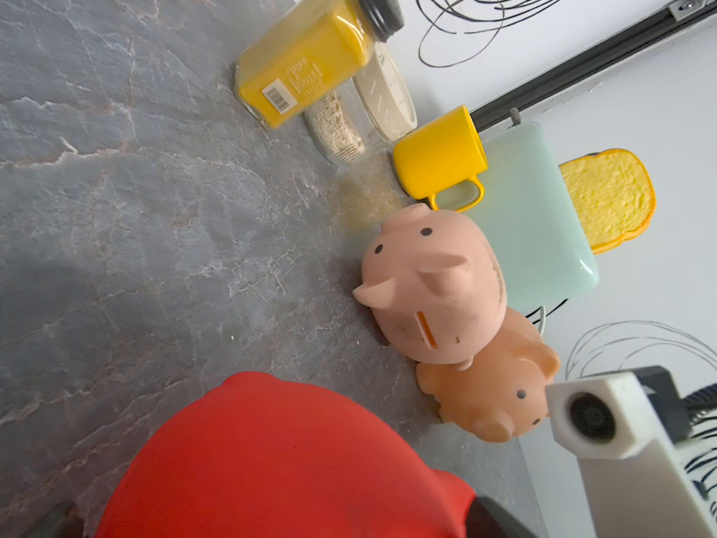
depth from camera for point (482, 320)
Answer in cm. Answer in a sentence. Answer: The estimated depth of point (482, 320) from the camera is 31.3 cm.
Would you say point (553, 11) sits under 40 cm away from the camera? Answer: no
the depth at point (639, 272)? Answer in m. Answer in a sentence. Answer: In this image, the depth of point (639, 272) is roughly 0.724 m.
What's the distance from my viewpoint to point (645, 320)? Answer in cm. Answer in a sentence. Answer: Seen from the camera, point (645, 320) lies at a depth of 71.3 cm.
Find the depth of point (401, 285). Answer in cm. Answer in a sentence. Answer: In this image, the depth of point (401, 285) is roughly 30.4 cm.
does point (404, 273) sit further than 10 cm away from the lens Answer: yes
